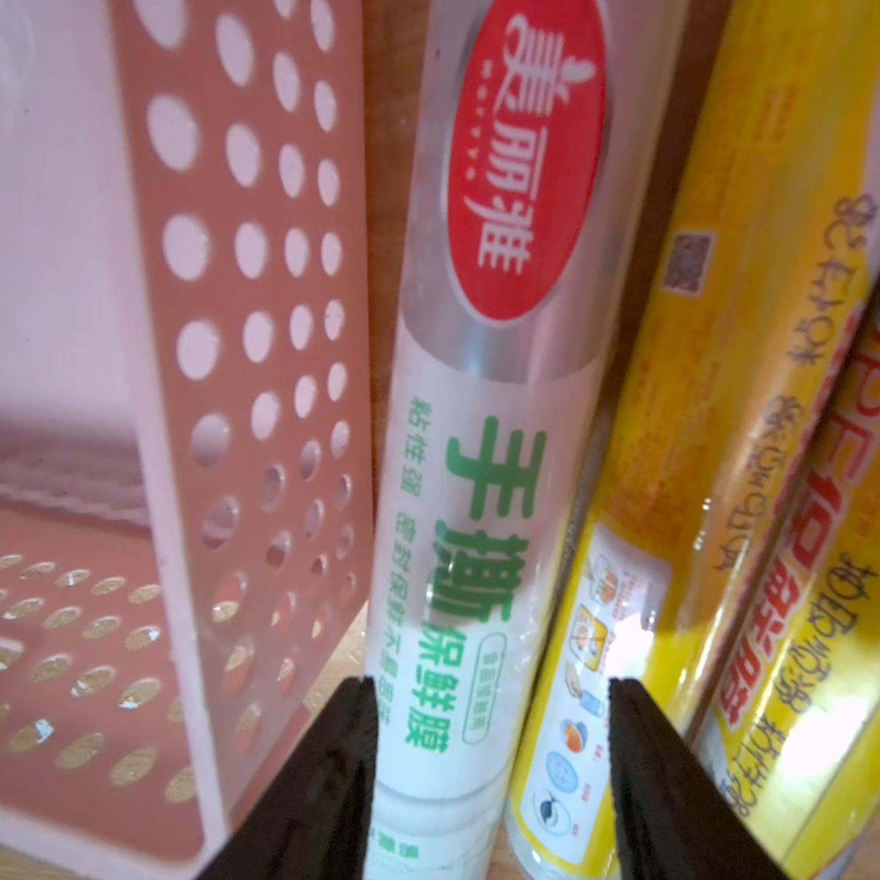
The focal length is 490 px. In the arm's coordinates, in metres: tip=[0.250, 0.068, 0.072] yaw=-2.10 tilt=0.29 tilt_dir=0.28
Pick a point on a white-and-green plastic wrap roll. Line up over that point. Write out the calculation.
White-and-green plastic wrap roll: at (484, 472)
Where the gripper would land: (525, 638)
Gap right in the image ≈ -0.007 m
Gap up in the image ≈ 0.040 m
Image right, in the arm's axes = (cos(yaw), sin(yaw)) = (cos(-2.10), sin(-2.10)) = (-0.505, -0.863)
Image up, in the arm's axes = (-sin(yaw), cos(yaw)) = (0.863, -0.505)
Move = gap right × image right + gap up × image up = -0.007 × (-0.505, -0.863) + 0.040 × (0.863, -0.505) = (0.038, -0.014) m
New position = tip + move = (0.250, 0.068) + (0.038, -0.014) = (0.288, 0.054) m
Length of the move = √(0.038² + (-0.014)²) = 0.040 m
Already lined up (within 0.02 m)? 0.040 ≥ 0.02, so no
